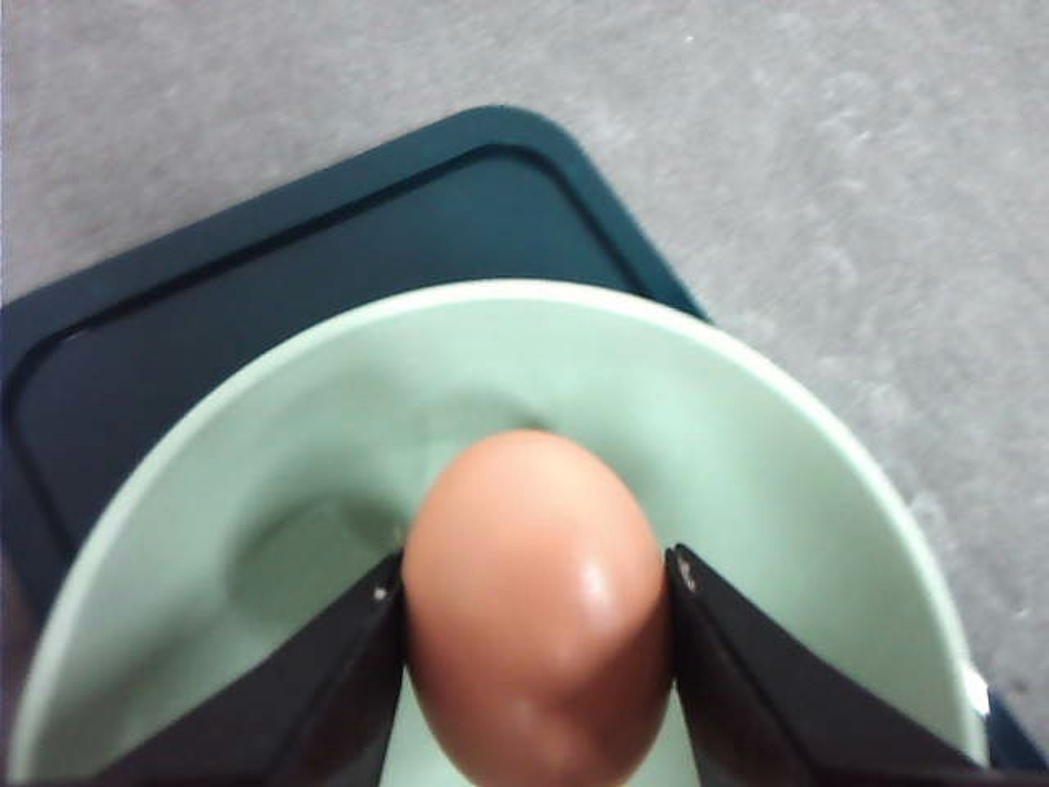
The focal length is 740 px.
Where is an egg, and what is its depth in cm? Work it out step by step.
Pixel: (536, 605)
Opposite edges: (407, 619), (667, 600)
Span in the image = √((667 - 407)² + (619 - 600)²) = 261 px
Physical span ≈ 3.8 cm
Distance = focal length × physical span / span in the image = 740 × 3.8 / 261 = 10.8 cm
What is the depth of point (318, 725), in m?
0.08
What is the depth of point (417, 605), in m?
0.11
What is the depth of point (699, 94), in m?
0.24
